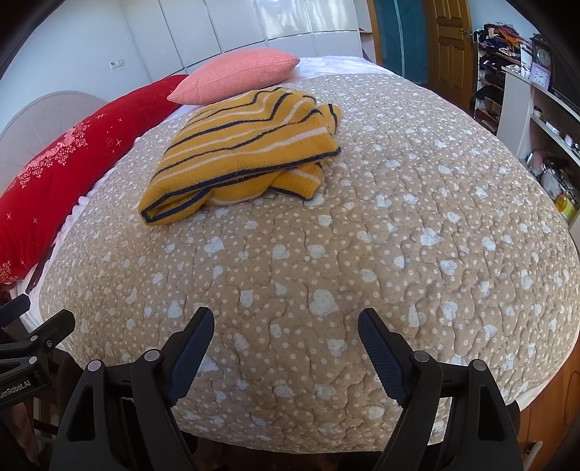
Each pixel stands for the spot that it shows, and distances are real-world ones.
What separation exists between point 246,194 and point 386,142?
0.180 m

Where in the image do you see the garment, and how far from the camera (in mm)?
[239,152], 173 mm

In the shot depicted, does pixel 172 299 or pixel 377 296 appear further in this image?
pixel 172 299

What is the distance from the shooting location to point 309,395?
110 mm

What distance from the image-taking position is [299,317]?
0.443 ft

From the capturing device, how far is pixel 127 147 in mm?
550

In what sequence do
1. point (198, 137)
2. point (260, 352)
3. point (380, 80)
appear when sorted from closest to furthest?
point (260, 352)
point (198, 137)
point (380, 80)

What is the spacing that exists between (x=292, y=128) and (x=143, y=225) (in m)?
0.208

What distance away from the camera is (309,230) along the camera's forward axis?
0.171m

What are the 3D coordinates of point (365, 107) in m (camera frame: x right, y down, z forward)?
(0.139, -0.245, 0.312)

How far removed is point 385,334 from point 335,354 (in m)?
0.046

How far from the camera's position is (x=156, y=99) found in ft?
2.128

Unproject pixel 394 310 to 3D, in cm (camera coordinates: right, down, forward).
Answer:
(6.8, 3.8, 12.3)

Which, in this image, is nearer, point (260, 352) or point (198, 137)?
point (260, 352)

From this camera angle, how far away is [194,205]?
0.194 meters

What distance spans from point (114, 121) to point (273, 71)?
52.7 cm

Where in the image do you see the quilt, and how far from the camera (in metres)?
(363, 232), 0.160 metres

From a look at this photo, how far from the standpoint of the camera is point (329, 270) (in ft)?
0.486

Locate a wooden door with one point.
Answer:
(450,47)

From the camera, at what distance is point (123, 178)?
38.9 cm
